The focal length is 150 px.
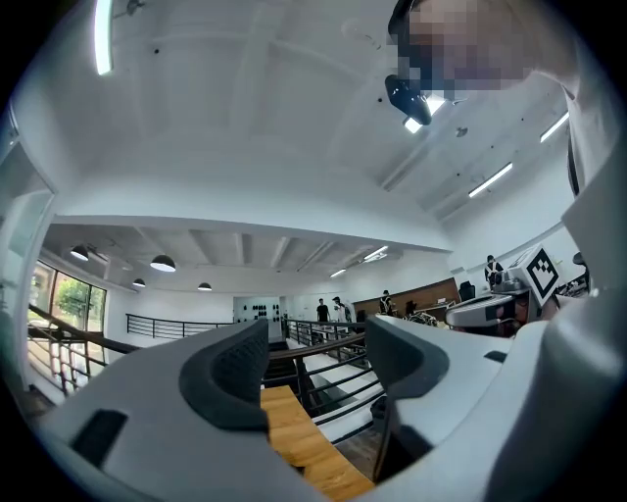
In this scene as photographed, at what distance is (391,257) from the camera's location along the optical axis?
610.1cm

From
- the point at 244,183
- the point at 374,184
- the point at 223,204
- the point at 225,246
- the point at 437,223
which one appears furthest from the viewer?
the point at 225,246

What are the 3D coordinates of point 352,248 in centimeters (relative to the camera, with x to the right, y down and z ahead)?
(157.1, -3.8, 609.9)

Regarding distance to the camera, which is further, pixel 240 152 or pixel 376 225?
pixel 376 225

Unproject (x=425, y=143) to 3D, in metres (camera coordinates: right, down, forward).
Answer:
(2.077, -1.985, 2.038)

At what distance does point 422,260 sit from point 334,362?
15.846 ft

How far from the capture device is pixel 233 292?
21.386 ft

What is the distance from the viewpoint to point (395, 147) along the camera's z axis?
7.597 ft

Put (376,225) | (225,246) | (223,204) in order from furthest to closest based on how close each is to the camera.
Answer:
(225,246) > (376,225) > (223,204)

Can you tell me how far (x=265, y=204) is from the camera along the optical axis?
1.68 meters

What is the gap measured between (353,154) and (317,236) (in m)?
1.84

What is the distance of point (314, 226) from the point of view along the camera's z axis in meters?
1.84

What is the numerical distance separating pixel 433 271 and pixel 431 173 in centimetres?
359.3

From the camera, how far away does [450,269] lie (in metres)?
3.97

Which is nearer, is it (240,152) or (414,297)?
(240,152)

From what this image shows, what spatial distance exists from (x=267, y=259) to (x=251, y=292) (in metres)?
1.95

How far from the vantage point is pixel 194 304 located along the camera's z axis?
5584 millimetres

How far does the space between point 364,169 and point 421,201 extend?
2.36 m

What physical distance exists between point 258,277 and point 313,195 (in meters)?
6.40

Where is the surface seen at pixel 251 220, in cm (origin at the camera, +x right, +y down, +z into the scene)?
(-68.9, -32.0, 152.6)

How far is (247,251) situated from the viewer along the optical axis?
18.910 feet

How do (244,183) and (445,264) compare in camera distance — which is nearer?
(244,183)

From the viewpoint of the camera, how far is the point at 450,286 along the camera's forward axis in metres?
3.99
